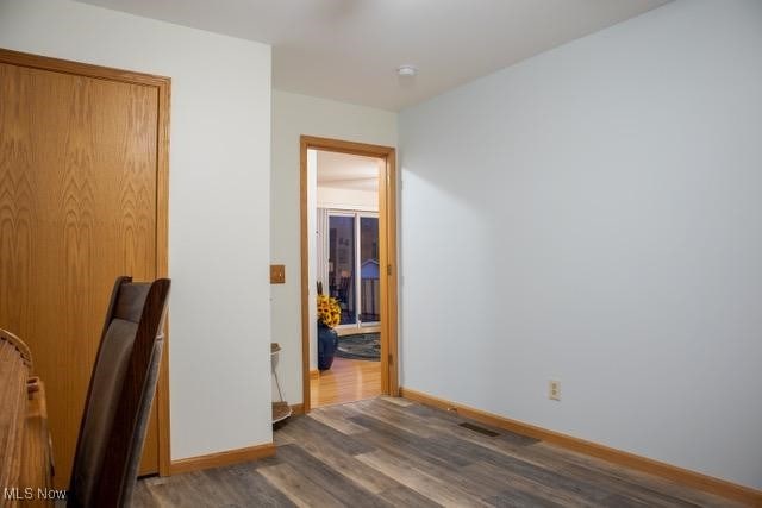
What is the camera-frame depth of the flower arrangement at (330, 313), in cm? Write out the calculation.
Opposite edges: (329, 295), (329, 327)
Real span across the view ≈ 34.3 cm
Span in the image = 327 - 295 = 32 px
Focal length ≈ 500 px
Distance = focal length * real span / span in the image = 500 * 34.3 / 32 = 535.9 cm
